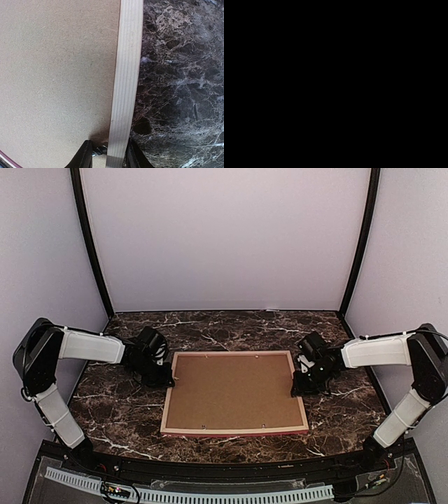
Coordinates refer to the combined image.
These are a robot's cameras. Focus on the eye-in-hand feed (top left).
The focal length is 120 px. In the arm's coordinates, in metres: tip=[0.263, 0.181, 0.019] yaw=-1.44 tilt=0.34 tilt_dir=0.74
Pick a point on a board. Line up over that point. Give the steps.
Board: at (59, 70)
Spot straight below the gripper: (109, 144)
Offset right in the picture ≈ -0.041 m
Offset up in the picture ≈ 0.063 m
Picture right, in the arm's axes = (cos(yaw), sin(yaw)) = (cos(-1.44), sin(-1.44)) = (0.130, -0.991)
Picture up, in the arm's axes = (-sin(yaw), cos(yaw)) = (0.991, 0.130)
Move = offset right × picture right + offset up × picture up = -0.041 × (0.130, -0.991) + 0.063 × (0.991, 0.130) = (0.057, 0.049) m
Goal = tip + move = (0.263, 0.181) + (0.057, 0.049) = (0.320, 0.230) m
Length of the move = √(0.057² + 0.049²) = 0.075 m
Lined up to begin with (within 0.02 m)? 0.075 ≥ 0.02, so no
